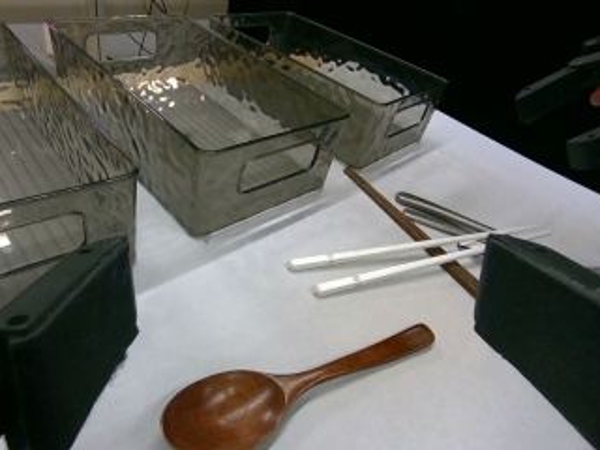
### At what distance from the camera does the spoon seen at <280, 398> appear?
Around 21.3 centimeters.

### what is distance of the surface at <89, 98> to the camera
35.3 centimeters or so.

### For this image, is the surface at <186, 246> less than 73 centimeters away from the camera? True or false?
true

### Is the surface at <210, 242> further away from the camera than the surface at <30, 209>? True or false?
true

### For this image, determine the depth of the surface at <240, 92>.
It's roughly 44.3 centimeters from the lens.

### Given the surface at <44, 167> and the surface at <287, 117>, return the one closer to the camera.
Closer: the surface at <44, 167>

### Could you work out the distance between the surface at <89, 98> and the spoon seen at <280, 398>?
They're about 30.6 centimeters apart.

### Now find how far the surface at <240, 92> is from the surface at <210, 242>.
That's roughly 21.2 centimeters.

